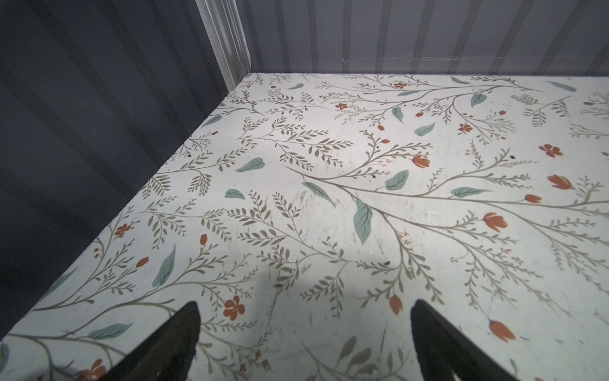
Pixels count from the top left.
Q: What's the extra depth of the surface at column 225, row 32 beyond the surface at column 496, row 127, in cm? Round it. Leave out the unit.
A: 14
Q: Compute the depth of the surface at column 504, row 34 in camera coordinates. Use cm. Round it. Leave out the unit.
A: 30
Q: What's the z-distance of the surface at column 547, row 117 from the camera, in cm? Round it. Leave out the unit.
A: 23
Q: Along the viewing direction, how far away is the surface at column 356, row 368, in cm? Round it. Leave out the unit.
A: 12
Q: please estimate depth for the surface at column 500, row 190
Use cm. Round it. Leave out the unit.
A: 18
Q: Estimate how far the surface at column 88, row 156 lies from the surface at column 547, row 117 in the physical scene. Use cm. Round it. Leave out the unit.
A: 49
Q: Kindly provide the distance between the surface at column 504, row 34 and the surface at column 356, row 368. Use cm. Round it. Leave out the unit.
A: 42
